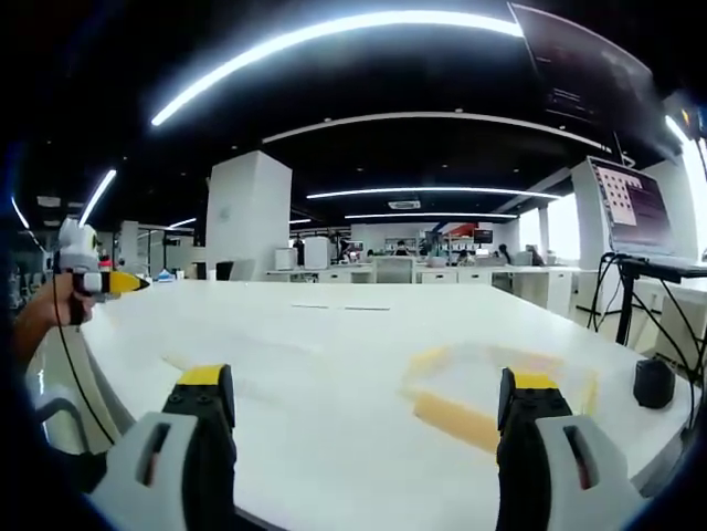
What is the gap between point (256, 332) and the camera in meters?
0.42

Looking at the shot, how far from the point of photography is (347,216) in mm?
5438

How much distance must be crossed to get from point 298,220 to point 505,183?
4952 mm

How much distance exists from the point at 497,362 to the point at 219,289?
121.0 cm

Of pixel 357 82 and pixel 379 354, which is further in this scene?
pixel 357 82

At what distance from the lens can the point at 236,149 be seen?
115.16 inches

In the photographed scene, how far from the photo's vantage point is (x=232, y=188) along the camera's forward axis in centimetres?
306.8

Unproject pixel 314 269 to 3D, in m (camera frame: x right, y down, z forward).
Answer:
(-0.626, -0.010, 2.808)

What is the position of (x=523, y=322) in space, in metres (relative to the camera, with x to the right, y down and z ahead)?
(0.345, 0.114, 0.420)

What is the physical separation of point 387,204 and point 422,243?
1.24 meters

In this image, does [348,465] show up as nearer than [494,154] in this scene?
Yes

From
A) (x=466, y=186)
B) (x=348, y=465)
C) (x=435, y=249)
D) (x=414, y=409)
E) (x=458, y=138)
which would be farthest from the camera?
(x=435, y=249)

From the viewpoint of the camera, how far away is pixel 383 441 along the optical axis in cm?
14.6

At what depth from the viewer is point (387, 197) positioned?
206.03 inches

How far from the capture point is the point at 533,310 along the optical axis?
1.676 ft

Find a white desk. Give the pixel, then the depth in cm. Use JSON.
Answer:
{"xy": [331, 332], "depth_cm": 43.8}

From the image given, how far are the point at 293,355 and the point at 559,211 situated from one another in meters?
6.26

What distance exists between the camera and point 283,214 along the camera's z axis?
373.6cm
